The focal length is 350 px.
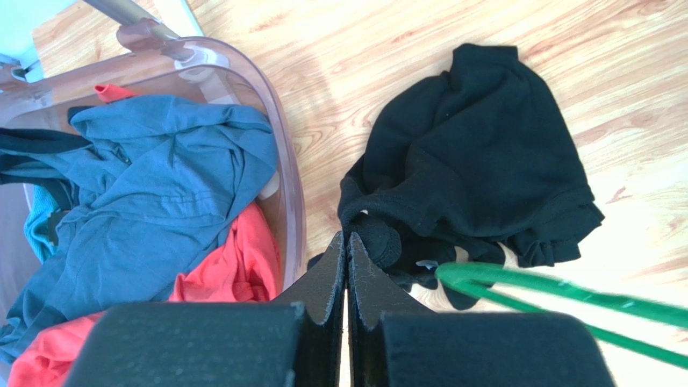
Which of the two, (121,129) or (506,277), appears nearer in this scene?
(506,277)

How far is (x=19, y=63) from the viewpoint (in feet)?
1.74

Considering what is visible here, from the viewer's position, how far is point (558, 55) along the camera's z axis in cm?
34.7

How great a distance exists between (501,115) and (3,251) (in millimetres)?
582

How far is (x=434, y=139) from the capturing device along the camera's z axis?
334mm

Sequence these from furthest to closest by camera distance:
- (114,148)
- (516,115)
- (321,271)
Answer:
(114,148)
(516,115)
(321,271)

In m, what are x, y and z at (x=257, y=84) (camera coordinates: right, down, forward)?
(-0.073, -0.090, 0.280)

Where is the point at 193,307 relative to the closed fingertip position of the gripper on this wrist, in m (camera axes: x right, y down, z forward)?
(-0.015, -0.008, -0.115)

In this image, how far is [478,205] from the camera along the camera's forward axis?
0.32 m

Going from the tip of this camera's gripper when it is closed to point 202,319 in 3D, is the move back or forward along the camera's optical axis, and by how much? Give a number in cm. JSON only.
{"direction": "back", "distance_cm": 11.6}

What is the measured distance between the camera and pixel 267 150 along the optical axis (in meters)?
0.35

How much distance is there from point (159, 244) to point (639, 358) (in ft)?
1.61

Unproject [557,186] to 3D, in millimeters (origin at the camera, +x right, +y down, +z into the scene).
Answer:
(189, -9, 314)

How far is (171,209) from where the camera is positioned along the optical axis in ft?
1.22

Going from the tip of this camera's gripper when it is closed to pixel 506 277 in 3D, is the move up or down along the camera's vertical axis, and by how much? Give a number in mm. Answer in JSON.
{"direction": "down", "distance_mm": 60}

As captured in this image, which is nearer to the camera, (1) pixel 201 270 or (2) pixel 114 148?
(1) pixel 201 270

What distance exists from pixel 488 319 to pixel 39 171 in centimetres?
54.2

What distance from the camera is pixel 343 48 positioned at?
397 millimetres

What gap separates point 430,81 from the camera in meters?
0.35

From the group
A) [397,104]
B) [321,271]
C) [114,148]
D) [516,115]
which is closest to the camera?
[321,271]

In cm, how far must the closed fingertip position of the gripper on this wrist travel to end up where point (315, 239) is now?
25.7

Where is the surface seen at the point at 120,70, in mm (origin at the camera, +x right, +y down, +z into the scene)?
(-215, -119, 325)

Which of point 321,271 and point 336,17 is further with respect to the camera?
point 336,17

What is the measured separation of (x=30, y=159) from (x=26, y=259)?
12.6 centimetres

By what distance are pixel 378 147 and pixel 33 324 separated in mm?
408

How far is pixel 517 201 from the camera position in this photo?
31.6 cm

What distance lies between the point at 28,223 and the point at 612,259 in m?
0.65
